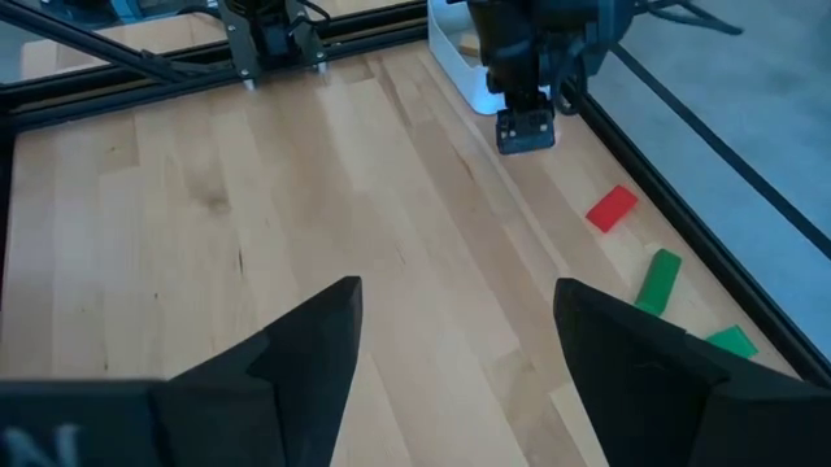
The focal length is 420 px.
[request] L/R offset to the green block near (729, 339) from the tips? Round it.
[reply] 12 in to the right
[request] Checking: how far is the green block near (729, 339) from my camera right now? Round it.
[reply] 17 in
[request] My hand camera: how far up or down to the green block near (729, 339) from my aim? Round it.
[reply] 8 in down
